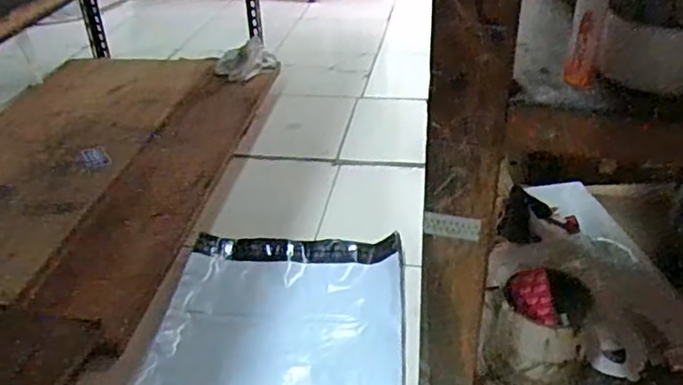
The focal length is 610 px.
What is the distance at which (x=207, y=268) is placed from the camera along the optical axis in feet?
3.095

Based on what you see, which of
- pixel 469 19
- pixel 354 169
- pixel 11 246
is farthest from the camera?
pixel 354 169

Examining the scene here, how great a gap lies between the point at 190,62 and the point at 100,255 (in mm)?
842

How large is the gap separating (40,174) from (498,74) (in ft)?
3.426

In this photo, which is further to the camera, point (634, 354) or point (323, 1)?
point (323, 1)

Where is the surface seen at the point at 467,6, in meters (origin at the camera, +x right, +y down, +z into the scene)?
(0.081, -0.119, 0.389)

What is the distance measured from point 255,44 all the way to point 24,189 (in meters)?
0.747

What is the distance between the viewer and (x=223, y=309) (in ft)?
2.862

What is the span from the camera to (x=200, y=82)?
1557 millimetres

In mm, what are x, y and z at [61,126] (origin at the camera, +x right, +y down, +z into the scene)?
(-624, -147, 1349)

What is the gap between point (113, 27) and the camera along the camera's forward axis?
2.045 metres

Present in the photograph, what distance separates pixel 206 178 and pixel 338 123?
0.357m

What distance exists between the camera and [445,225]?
0.481m

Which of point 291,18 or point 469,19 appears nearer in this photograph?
point 469,19

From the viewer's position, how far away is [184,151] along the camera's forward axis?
1.270 m

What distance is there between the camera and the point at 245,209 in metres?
1.083

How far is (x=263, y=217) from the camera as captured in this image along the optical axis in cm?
106.3

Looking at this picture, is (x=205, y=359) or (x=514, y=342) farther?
(x=205, y=359)

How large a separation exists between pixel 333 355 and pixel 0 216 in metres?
0.681

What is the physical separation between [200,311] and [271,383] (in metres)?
0.166

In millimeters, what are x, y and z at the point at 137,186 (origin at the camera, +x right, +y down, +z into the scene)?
(-383, -11, 1138)

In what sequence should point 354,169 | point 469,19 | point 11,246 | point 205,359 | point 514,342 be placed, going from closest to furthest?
point 469,19 < point 514,342 < point 205,359 < point 11,246 < point 354,169

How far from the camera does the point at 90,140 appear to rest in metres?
1.298
